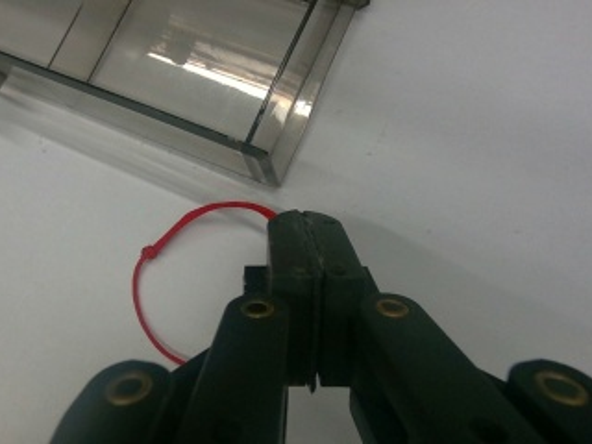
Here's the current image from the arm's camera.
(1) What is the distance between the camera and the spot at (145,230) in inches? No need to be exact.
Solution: 5
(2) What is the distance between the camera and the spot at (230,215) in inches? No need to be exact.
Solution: 5
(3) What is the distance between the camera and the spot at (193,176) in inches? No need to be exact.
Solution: 5
